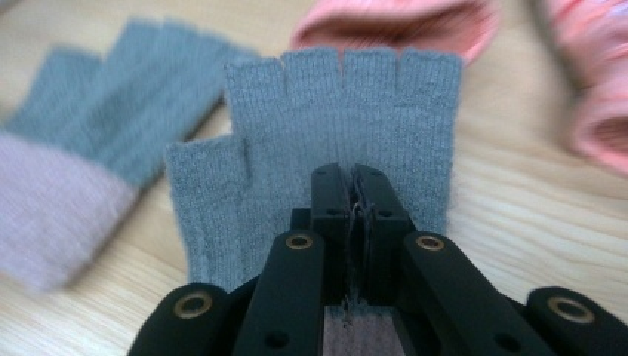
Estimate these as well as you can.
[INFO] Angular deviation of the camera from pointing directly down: 28 deg
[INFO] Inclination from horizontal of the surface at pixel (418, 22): 72 deg
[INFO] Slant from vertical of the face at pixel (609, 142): 6 deg
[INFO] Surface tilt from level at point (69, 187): 22 deg
